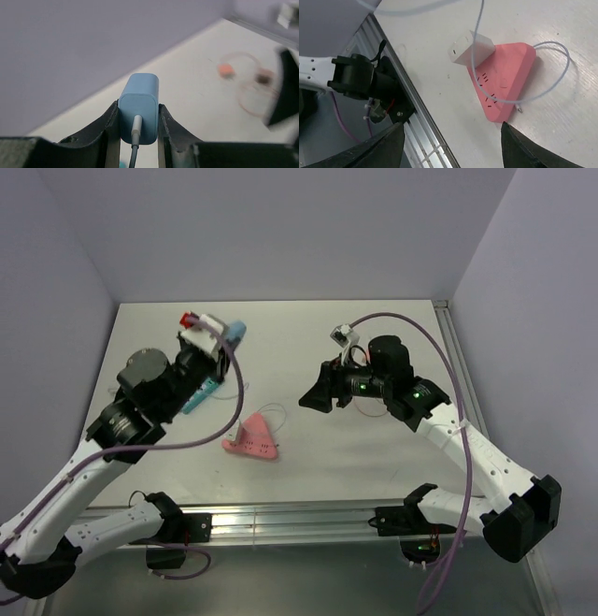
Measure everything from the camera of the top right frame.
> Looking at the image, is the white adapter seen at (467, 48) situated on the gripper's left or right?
right
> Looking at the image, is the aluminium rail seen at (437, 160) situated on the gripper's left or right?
left
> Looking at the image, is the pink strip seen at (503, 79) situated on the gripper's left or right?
right
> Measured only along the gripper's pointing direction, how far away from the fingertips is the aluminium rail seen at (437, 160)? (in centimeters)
approximately 12.5 centimeters
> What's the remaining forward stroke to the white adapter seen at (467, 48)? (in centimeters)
approximately 21.0 centimeters
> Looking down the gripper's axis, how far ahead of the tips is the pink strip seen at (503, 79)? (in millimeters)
approximately 183 millimeters
